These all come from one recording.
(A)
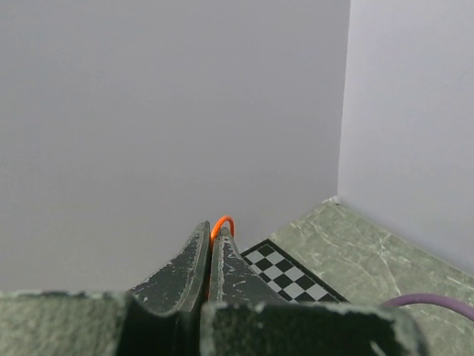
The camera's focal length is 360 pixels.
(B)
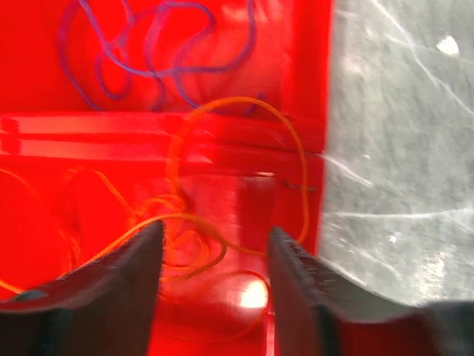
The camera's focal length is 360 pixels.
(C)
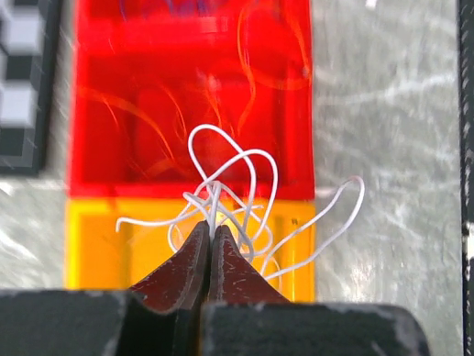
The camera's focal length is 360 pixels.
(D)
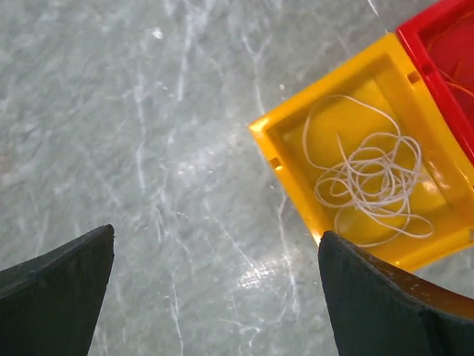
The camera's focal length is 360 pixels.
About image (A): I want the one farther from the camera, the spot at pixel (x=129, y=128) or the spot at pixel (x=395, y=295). spot at pixel (x=395, y=295)
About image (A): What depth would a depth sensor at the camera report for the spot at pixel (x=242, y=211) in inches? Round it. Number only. 36
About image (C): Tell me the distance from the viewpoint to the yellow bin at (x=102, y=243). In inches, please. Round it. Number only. 11
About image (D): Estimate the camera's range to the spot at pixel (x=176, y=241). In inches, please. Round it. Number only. 15
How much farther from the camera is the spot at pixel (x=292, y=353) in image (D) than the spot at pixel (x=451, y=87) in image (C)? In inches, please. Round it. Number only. 2
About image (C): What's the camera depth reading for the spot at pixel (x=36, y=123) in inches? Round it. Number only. 13
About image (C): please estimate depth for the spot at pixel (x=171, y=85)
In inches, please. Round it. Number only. 13
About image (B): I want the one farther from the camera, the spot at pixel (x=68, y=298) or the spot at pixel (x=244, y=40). spot at pixel (x=244, y=40)
